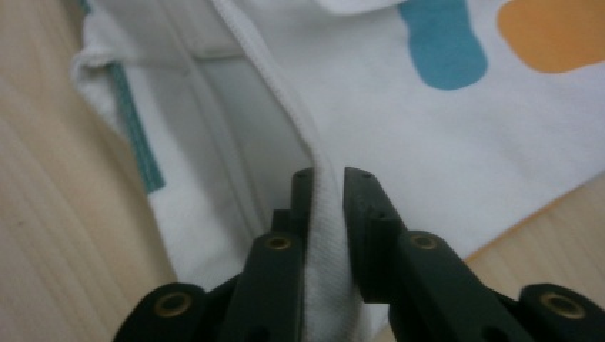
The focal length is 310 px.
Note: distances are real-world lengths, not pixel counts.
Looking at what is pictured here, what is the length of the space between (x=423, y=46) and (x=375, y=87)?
0.124 feet

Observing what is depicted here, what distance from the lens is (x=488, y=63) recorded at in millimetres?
179

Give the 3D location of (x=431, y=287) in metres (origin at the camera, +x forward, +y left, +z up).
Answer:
(0.056, -0.024, -0.021)

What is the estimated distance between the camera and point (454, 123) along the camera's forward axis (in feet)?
0.554

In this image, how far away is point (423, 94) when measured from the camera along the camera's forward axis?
169mm

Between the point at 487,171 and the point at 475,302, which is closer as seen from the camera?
the point at 475,302

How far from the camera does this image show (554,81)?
183 mm

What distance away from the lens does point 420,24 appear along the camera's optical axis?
0.563 feet

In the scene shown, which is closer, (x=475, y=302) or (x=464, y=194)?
(x=475, y=302)

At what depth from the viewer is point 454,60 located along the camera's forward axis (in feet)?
0.571

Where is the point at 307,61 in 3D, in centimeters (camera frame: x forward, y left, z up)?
(15.9, -0.3, 5.6)

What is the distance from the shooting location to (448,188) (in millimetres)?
162

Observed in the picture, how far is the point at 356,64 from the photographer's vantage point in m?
0.164

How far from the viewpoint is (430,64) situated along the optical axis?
17.1 cm

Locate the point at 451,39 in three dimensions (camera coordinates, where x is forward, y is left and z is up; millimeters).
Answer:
(175, -85, 75)

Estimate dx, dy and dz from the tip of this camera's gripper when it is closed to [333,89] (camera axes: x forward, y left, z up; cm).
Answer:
(4.8, -0.7, 4.9)

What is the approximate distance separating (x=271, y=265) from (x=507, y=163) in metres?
0.162

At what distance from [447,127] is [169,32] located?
0.485ft

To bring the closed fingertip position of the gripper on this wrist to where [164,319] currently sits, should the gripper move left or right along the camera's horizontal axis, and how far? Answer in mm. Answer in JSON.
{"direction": "left", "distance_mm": 32}

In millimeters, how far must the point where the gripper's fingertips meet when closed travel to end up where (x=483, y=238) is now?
102

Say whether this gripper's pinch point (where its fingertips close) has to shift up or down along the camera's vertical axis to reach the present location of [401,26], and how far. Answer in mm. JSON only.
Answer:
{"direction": "up", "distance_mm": 86}

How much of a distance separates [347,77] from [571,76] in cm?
13.9

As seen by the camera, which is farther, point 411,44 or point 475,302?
point 411,44

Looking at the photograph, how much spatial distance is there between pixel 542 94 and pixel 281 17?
157mm
